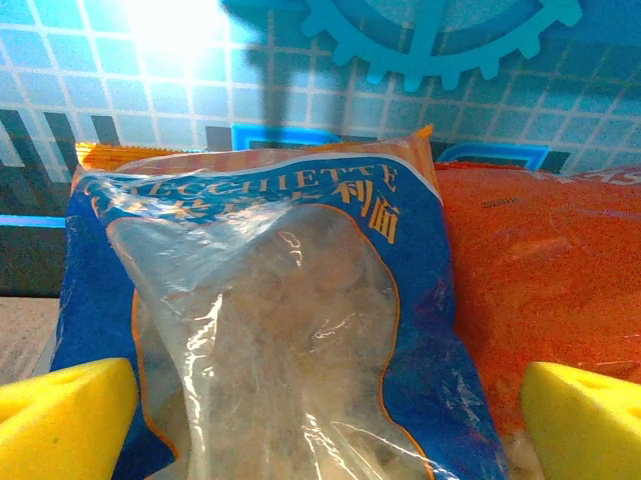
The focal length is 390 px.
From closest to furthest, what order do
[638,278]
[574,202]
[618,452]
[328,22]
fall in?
[618,452]
[638,278]
[574,202]
[328,22]

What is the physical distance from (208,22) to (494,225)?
285 mm

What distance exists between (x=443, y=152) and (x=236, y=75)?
22.3cm

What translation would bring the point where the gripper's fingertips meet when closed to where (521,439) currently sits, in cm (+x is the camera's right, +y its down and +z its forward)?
(6.8, 3.5, 4.0)

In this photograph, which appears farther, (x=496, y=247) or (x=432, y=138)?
(x=432, y=138)

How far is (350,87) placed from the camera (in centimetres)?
36.3

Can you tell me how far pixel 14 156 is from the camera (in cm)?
40.4

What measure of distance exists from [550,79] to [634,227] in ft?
0.888

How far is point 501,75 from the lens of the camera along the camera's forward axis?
0.358 metres

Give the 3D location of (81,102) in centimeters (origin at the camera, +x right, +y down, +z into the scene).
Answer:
(-22.6, -13.0, 36.5)

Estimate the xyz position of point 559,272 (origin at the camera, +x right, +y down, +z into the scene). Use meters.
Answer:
(0.090, 0.012, 0.145)

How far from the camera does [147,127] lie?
38.5 cm

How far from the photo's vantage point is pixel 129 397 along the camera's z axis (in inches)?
3.65

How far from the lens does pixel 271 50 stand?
0.337 m

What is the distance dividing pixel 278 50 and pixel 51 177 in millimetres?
289

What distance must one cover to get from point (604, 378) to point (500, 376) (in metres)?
0.066

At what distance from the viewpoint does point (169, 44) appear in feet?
1.084

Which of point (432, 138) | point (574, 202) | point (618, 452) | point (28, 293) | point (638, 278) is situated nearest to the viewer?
point (618, 452)

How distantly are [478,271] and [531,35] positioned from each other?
0.285 m

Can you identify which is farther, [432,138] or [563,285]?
[432,138]

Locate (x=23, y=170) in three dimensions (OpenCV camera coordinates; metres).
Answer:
(-0.320, -0.075, 0.416)

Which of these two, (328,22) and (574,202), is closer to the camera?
(574,202)

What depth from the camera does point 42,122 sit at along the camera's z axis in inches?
14.86

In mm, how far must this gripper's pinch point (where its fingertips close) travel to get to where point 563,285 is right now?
102

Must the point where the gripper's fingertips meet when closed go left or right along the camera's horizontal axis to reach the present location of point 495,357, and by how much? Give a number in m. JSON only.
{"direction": "right", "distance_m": 0.063}

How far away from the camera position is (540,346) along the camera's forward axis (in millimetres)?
135

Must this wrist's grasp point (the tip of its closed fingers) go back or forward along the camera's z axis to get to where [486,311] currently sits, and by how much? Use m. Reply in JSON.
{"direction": "forward", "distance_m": 0.057}
